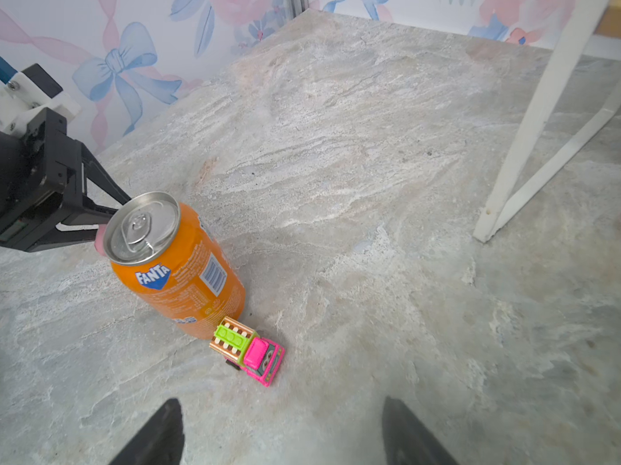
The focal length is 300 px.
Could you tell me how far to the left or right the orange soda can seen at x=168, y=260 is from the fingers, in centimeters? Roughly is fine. 7 centimeters left
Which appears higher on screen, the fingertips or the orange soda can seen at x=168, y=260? the orange soda can seen at x=168, y=260
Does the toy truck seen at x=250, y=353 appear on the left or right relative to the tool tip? left
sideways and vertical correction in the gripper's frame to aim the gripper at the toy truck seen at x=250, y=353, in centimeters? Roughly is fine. 2 centimeters left, 8 centimeters down
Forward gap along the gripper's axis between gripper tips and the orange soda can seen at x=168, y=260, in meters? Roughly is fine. around 0.10 meters
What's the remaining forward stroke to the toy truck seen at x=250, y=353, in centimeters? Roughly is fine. around 10 centimeters
